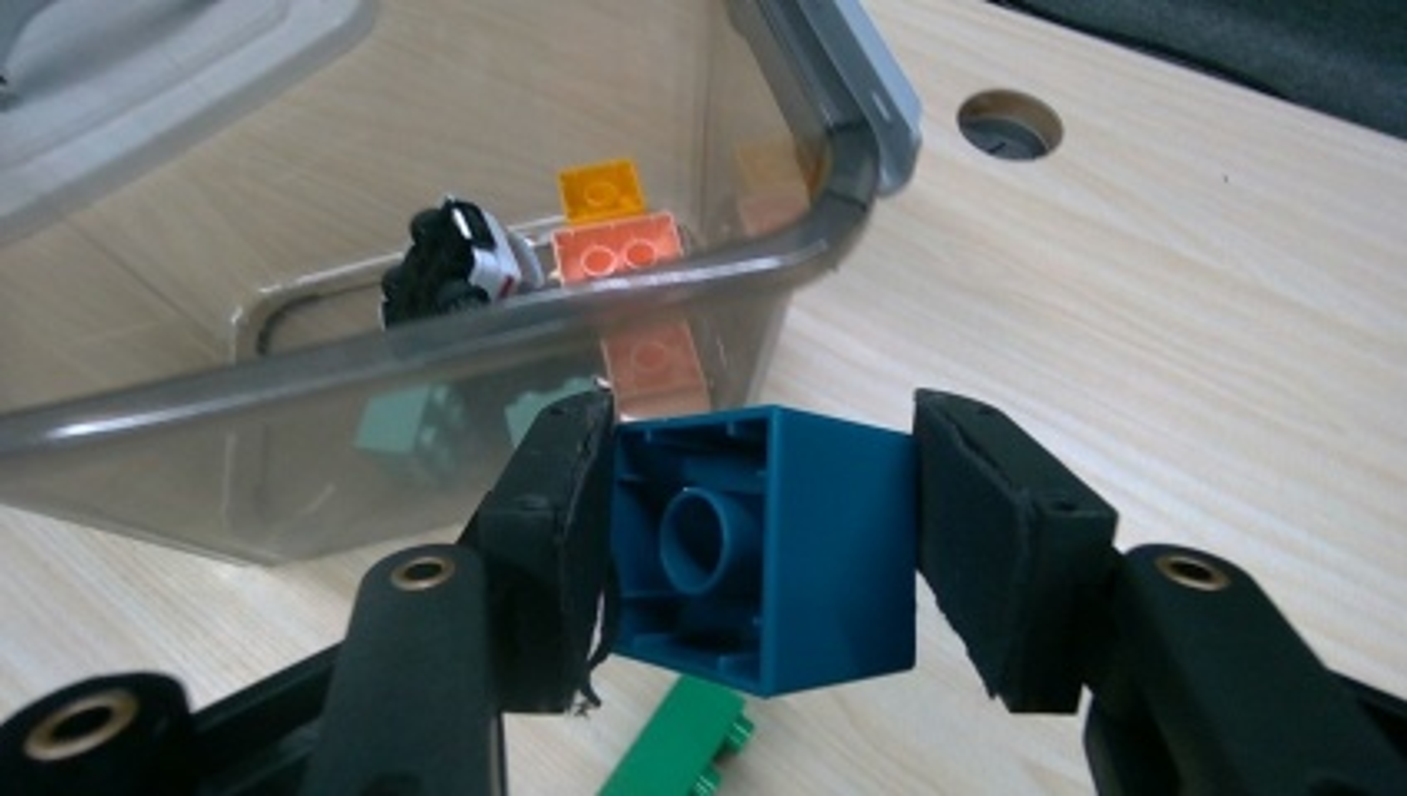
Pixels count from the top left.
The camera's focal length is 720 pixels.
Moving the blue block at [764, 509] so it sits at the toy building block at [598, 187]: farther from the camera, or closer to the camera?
Farther.
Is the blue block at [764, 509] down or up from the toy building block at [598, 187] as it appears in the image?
Down.
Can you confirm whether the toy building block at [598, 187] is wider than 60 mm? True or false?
False.
